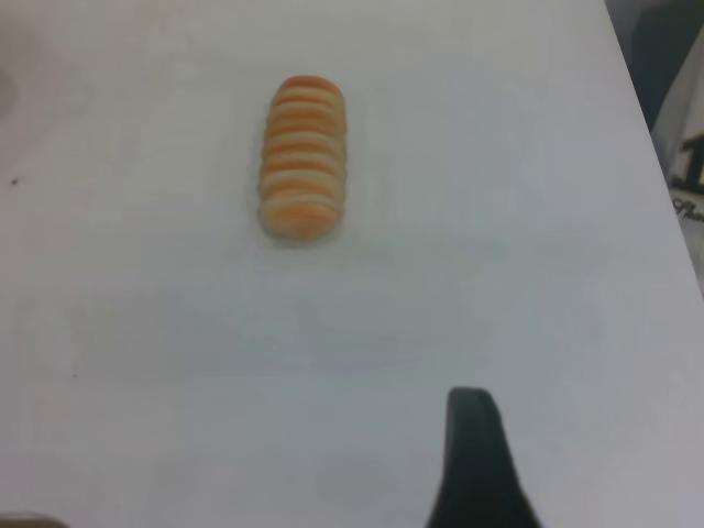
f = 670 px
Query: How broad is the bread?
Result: 2.5 inches.
